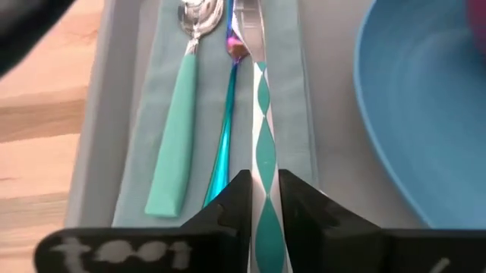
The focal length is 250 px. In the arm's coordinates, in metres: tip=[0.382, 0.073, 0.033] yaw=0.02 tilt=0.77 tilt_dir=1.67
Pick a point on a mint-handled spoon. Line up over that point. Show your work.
Mint-handled spoon: pixel (178, 136)
Spot straight below the gripper: (267, 181)
Error right in the image ≈ -0.055 m
Error up in the image ≈ 0.038 m
Image right, in the arm's axes = (cos(yaw), sin(yaw)) = (cos(0.02), sin(0.02)) = (1.000, 0.020)
Image up, in the arm's axes = (-sin(yaw), cos(yaw)) = (-0.020, 1.000)
Move = error right × image right + error up × image up = -0.055 × (1.000, 0.020) + 0.038 × (-0.020, 1.000) = (-0.056, 0.037) m
Goal = tip + move = (0.382, 0.073) + (-0.056, 0.037) = (0.326, 0.110) m
Distance to move = √((-0.056)² + 0.037²) = 0.067 m
Lined up before the move (within 0.02 m)? 0.067 ≥ 0.02, so no
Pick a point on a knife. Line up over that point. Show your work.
Knife: pixel (262, 130)
Spot straight below the gripper: (267, 181)
Error right in the image ≈ -0.001 m
Error up in the image ≈ 0.018 m
Image right, in the arm's axes = (cos(yaw), sin(yaw)) = (cos(0.02), sin(0.02)) = (1.000, 0.020)
Image up, in the arm's axes = (-sin(yaw), cos(yaw)) = (-0.020, 1.000)
Move = error right × image right + error up × image up = -0.001 × (1.000, 0.020) + 0.018 × (-0.020, 1.000) = (-0.001, 0.018) m
Goal = tip + move = (0.382, 0.073) + (-0.001, 0.018) = (0.381, 0.091) m
Distance to move = √((-0.001)² + 0.018²) = 0.018 m
Lined up before the move (within 0.02 m)? 0.018 < 0.02, so yes
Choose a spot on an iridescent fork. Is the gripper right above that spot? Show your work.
Iridescent fork: pixel (224, 144)
Spot straight below the gripper: (267, 181)
Error right in the image ≈ -0.026 m
Error up in the image ≈ 0.034 m
Image right, in the arm's axes = (cos(yaw), sin(yaw)) = (cos(0.02), sin(0.02)) = (1.000, 0.020)
Image up, in the arm's axes = (-sin(yaw), cos(yaw)) = (-0.020, 1.000)
Move = error right × image right + error up × image up = -0.026 × (1.000, 0.020) + 0.034 × (-0.020, 1.000) = (-0.027, 0.033) m
Goal = tip + move = (0.382, 0.073) + (-0.027, 0.033) = (0.355, 0.106) m
Distance to move = √((-0.027)² + 0.033²) = 0.043 m
Lined up (within 0.02 m)? 0.043 ≥ 0.02, so no
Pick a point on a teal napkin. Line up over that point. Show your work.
Teal napkin: pixel (291, 114)
Spot straight below the gripper: (267, 181)
Error right in the image ≈ 0.019 m
Error up in the image ≈ 0.055 m
Image right, in the arm's axes = (cos(yaw), sin(yaw)) = (cos(0.02), sin(0.02)) = (1.000, 0.020)
Image up, in the arm's axes = (-sin(yaw), cos(yaw)) = (-0.020, 1.000)
Move = error right × image right + error up × image up = 0.019 × (1.000, 0.020) + 0.055 × (-0.020, 1.000) = (0.018, 0.055) m
Goal = tip + move = (0.382, 0.073) + (0.018, 0.055) = (0.400, 0.128) m
Distance to move = √(0.018² + 0.055²) = 0.058 m
Lined up before the move (within 0.02 m)? 0.058 ≥ 0.02, so no
